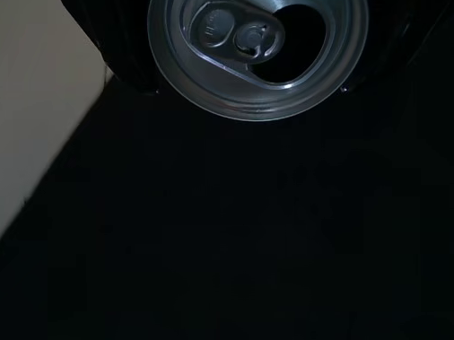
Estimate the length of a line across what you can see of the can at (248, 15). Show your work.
Real span ≈ 4.9 cm
Edges: (148, 15), (368, 15)
Span in the image = 368 - 148 = 220 px
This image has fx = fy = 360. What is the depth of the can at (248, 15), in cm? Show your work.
Depth = focal length × real span / span in the image = 360 × 4.9 / 220 = 8.0 cm
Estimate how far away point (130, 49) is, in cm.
8.2
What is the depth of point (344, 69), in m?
0.090
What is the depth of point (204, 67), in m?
0.091
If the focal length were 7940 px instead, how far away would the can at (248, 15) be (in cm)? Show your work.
Depth = focal length × real span / span in the image = 7940 × 4.9 / 220 = 176.8 cm
